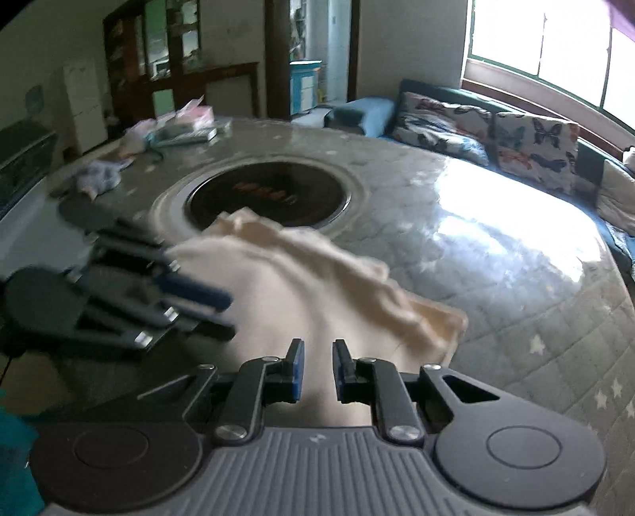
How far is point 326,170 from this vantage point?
46.9cm

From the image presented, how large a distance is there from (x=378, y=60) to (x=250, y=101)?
125.3 centimetres

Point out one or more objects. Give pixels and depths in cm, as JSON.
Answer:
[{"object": "quilted desk", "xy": [496, 278], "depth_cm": 28.7}]

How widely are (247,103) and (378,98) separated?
4.354 feet

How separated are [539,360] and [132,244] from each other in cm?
35.3

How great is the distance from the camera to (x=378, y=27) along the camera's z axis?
1531 mm

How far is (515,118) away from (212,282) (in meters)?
1.996

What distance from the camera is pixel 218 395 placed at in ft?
0.271

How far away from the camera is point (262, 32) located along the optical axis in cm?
187.9

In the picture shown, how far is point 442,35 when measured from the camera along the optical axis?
138.4cm

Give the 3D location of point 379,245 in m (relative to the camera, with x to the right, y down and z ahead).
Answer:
(0.067, -0.032, 0.322)

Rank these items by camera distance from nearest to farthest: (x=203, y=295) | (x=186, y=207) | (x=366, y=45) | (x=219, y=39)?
(x=203, y=295) < (x=186, y=207) < (x=366, y=45) < (x=219, y=39)

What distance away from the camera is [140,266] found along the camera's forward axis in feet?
0.575

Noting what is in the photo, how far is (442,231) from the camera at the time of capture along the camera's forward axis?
1.144 feet

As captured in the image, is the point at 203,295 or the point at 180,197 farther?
the point at 180,197

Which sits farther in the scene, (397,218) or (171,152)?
(171,152)

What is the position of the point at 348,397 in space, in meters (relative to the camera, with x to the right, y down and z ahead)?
(0.010, 0.043, 0.097)

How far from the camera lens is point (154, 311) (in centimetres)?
14.8
